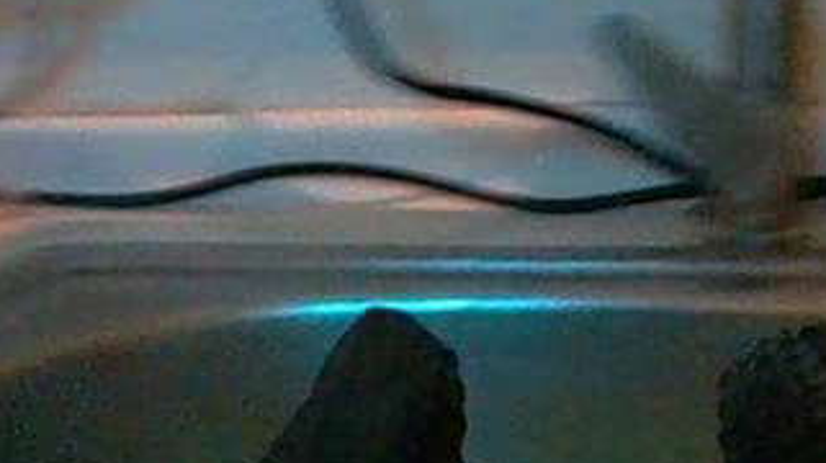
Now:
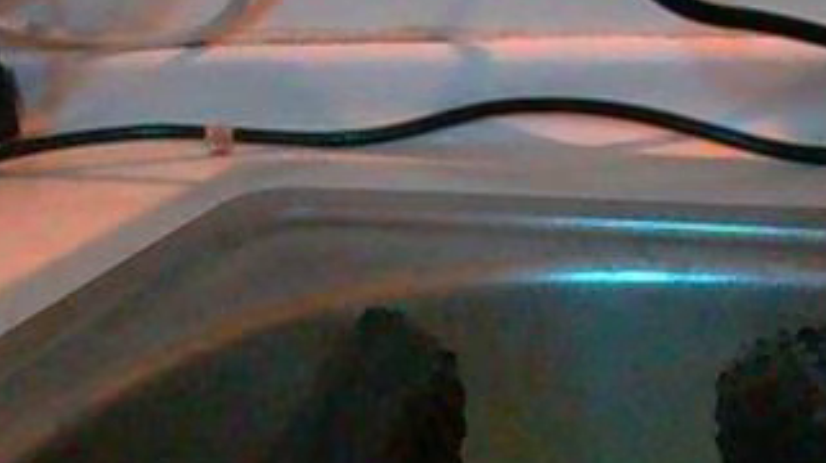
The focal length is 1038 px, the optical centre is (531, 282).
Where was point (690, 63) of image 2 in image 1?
[430, 131]
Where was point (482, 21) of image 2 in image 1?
[251, 96]
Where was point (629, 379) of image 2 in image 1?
hidden
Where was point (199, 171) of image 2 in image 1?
out of view
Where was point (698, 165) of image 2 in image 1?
[436, 217]
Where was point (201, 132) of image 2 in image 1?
out of view
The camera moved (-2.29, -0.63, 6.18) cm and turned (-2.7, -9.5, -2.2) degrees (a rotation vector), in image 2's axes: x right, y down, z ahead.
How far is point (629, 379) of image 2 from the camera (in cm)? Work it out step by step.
In image 1: hidden, so can't triangulate
Estimated depth ~ 28.1 cm
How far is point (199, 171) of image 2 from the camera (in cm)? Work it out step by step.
In image 1: out of view, so can't triangulate
Estimated depth ~ 37.0 cm
